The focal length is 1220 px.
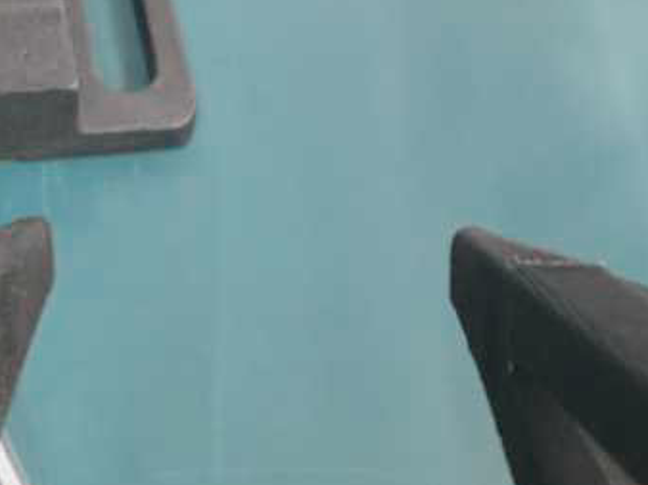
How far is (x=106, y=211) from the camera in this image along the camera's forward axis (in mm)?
311

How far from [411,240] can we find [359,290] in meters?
0.023

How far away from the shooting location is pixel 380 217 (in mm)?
330

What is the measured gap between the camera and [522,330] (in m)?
0.143

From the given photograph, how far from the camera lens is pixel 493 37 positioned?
1.252 ft

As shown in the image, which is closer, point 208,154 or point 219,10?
point 208,154

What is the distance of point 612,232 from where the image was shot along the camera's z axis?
1.135 ft

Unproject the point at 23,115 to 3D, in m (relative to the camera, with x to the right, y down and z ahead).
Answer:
(-0.074, -0.031, 0.300)

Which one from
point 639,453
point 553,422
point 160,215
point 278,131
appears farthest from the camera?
point 278,131

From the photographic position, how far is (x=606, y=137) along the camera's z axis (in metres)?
0.368

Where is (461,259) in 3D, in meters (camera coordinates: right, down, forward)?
(0.018, 0.003, 0.165)

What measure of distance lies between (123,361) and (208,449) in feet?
0.095

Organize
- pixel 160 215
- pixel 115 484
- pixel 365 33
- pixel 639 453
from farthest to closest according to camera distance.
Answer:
pixel 365 33
pixel 160 215
pixel 115 484
pixel 639 453

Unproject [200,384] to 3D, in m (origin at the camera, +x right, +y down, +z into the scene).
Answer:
(-0.029, 0.034, 0.289)

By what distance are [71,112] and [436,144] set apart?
105mm

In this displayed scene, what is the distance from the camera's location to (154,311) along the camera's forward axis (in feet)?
0.977

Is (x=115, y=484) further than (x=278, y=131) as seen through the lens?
No

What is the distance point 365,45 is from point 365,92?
0.064 feet

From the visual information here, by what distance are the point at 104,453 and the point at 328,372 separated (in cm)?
5.8

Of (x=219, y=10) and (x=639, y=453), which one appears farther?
(x=219, y=10)

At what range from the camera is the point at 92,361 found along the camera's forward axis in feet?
0.938

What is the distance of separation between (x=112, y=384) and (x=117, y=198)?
5.4 centimetres

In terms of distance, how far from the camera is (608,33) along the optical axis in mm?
395
